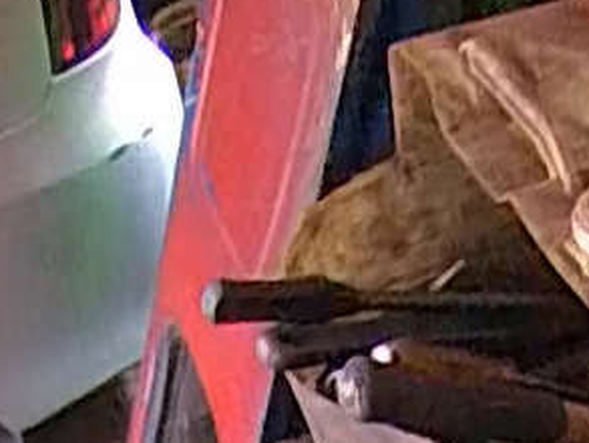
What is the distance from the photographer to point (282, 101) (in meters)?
1.076

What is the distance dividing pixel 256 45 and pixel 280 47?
0.035 metres

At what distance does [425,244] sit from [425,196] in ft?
0.122

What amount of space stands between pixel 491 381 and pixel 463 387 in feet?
0.059

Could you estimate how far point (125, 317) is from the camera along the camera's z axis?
1651 millimetres

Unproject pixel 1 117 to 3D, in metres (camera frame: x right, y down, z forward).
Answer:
(-0.318, -0.112, 1.431)

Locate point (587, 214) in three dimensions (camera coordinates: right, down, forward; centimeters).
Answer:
(14.9, -0.3, 66.9)

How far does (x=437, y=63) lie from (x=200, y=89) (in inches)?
16.25

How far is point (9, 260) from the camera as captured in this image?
5.112 feet

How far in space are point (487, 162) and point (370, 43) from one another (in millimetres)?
214

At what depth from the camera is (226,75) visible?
1156mm

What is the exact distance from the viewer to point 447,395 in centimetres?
74.8

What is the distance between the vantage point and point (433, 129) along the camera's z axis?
2.838ft

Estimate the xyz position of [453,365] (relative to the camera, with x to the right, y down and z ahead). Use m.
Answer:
(0.091, 0.082, 0.749)

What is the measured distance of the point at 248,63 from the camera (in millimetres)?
1105

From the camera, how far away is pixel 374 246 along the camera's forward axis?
90.7 centimetres

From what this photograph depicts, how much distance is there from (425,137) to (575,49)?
11.4 cm

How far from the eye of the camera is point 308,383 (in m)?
0.742
